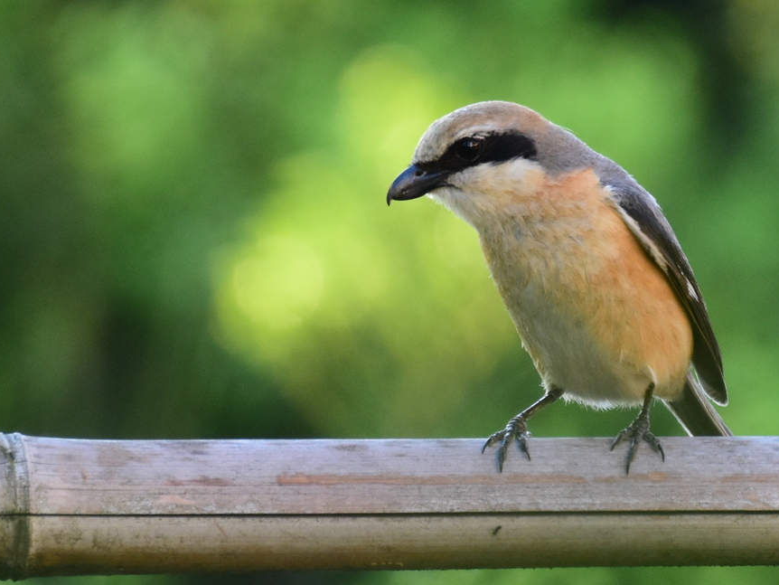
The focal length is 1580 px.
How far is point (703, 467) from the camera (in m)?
0.374
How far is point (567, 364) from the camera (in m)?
0.443
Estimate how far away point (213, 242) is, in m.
0.465
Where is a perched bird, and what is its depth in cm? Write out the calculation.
Position in the image: (575, 268)
Edges: (458, 109), (702, 434)
Span in pixels = √((702 − 458)² + (434 − 109)²) = 406 px
True span ≈ 11.2 cm
Depth = focal length × true span / span in pixels = 1580 × 11.2 / 406 = 43.6 cm
